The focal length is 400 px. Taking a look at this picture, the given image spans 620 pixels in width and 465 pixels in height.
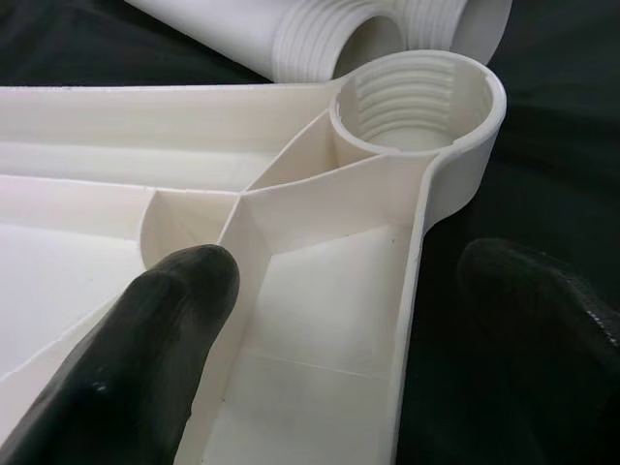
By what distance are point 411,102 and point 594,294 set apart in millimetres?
104

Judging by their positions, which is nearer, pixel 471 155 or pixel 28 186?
pixel 471 155

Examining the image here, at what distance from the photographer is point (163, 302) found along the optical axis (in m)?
0.065

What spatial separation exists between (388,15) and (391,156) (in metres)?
0.077

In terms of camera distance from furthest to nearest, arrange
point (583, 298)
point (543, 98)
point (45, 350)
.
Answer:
point (543, 98), point (45, 350), point (583, 298)

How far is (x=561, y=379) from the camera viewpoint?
0.064 m

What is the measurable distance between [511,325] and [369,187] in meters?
0.063

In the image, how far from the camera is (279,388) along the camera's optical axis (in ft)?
0.391

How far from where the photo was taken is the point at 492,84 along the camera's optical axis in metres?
0.126

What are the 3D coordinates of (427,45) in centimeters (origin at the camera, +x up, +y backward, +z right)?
(7.9, -16.5, 4.8)

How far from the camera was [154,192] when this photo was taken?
0.139 metres

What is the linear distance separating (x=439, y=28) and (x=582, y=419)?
0.499 ft

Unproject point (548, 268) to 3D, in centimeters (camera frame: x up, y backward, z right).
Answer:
(-0.7, -7.1, 4.3)

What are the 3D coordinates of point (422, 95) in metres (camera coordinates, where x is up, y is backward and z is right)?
(0.051, -0.146, 0.041)

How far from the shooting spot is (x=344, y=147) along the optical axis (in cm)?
13.5

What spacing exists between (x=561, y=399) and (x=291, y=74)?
0.144 metres

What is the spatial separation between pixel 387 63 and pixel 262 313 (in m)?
0.098

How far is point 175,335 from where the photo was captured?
0.218ft

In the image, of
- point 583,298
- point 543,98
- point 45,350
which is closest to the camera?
point 583,298

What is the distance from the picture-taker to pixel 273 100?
0.510 ft

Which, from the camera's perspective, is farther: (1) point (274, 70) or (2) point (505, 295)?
(1) point (274, 70)

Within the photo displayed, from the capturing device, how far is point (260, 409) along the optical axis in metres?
0.117
